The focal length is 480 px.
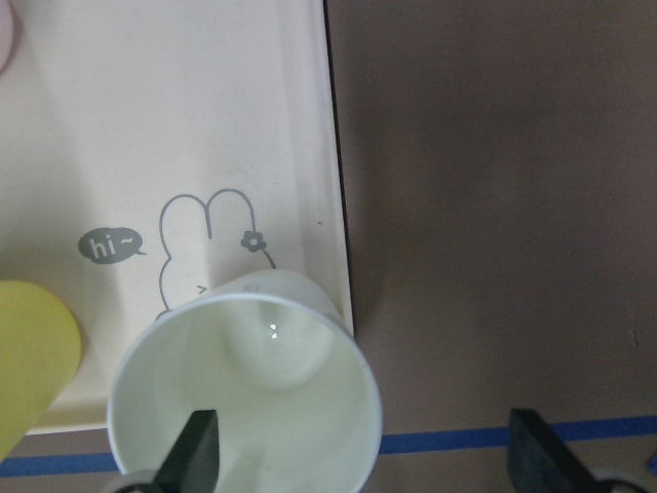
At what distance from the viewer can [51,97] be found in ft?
0.656

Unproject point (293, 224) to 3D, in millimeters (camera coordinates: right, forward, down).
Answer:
(-17, 209, -11)

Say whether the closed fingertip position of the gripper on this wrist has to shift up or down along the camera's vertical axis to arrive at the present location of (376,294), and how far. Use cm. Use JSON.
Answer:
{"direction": "up", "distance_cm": 3.7}

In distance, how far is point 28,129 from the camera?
0.202m

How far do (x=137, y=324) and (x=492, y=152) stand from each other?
0.175 m

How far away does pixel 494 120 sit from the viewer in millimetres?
204

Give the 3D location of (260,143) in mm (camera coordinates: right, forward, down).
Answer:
(-30, 203, -45)

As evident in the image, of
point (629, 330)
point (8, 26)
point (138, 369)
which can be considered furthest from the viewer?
point (629, 330)

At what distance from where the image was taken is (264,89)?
0.655 ft

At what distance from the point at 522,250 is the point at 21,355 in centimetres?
20.3

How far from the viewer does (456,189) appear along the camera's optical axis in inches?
8.23

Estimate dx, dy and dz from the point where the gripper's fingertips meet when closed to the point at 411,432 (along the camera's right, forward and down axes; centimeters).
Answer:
(2.6, 6.7, 3.1)

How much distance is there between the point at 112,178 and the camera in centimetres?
20.6

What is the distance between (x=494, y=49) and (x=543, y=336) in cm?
12.9

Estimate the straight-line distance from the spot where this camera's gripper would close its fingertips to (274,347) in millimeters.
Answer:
71

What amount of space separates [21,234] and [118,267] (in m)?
0.044

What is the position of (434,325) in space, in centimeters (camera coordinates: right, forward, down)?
(4.8, 21.9, 3.5)

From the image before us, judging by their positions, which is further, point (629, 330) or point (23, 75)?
point (629, 330)

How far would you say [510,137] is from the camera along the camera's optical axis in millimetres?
205

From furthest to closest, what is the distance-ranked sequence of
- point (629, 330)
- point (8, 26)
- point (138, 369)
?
point (629, 330), point (8, 26), point (138, 369)

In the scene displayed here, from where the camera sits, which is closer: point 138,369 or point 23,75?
point 138,369

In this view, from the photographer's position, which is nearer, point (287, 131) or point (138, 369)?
point (138, 369)

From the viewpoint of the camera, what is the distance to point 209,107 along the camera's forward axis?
20.1cm

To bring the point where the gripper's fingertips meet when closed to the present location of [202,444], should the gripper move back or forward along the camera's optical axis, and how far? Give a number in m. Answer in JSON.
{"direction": "back", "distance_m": 0.033}

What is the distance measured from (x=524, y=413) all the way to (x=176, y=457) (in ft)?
0.319

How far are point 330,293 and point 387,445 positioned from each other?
0.081m

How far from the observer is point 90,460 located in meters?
0.228
